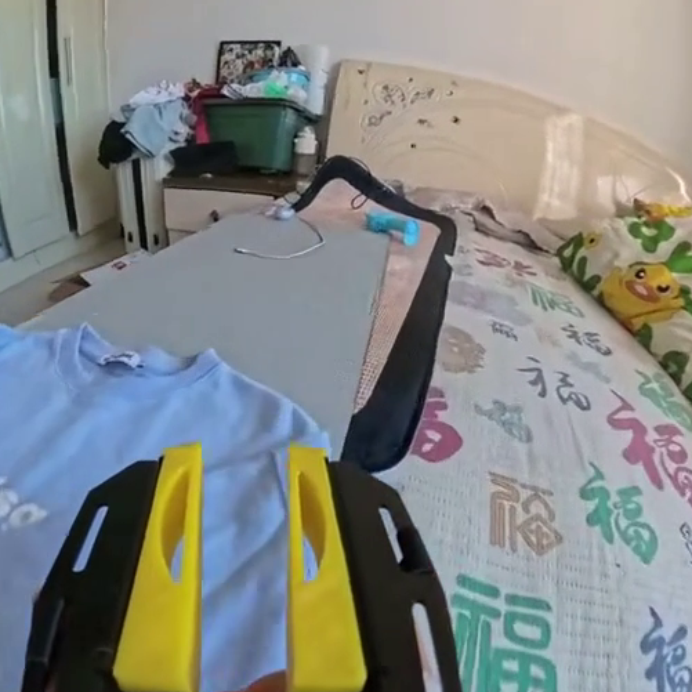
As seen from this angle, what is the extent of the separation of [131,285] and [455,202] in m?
1.14

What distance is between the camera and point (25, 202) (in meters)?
1.56

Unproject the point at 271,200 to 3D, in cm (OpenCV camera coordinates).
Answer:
(-24.7, -53.8, 140.8)

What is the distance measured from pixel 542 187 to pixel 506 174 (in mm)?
155

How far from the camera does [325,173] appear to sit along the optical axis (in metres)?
1.25

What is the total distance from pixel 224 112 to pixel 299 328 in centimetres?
142.8

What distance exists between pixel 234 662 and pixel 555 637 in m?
0.22

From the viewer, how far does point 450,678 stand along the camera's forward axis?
5.3 centimetres

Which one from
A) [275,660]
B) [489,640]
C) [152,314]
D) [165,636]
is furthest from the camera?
[152,314]

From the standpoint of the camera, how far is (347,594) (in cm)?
6.5

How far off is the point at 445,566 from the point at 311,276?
51.9 cm

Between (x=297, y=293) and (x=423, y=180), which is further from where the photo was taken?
(x=423, y=180)

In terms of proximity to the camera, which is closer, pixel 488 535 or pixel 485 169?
pixel 488 535

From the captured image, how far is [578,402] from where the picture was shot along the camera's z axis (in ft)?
1.58

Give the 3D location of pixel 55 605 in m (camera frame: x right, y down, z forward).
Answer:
(-0.053, 0.047, 0.048)

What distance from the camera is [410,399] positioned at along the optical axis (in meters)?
0.40

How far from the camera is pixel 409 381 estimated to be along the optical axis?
17.02 inches

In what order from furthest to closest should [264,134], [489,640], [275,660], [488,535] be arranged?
[264,134], [488,535], [489,640], [275,660]

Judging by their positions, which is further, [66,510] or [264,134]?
[264,134]

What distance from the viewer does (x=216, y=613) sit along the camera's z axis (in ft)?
0.54

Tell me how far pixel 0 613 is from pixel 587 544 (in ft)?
1.44

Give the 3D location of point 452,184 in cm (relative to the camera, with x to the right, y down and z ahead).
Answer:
(45.8, -67.9, 161.7)

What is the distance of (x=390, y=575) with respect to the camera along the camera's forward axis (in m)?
0.07
